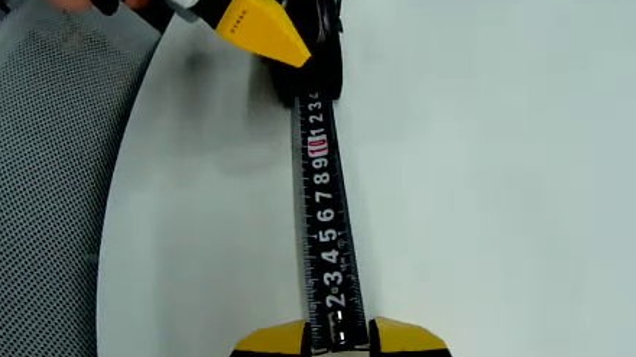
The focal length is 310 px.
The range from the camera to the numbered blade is 5.2 in.
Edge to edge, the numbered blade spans 0.9 in.
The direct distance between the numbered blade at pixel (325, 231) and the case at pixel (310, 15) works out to 4.5 in.
